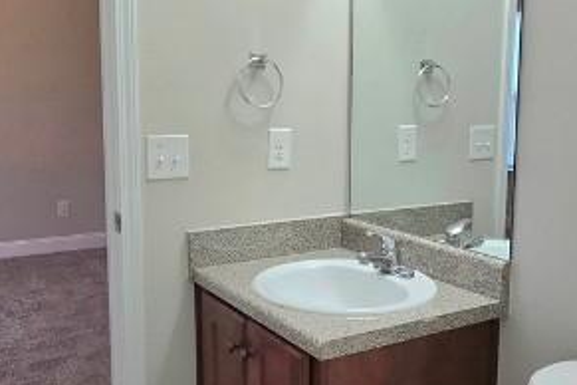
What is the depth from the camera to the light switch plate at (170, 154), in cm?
181.9
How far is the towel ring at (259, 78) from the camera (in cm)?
194.0
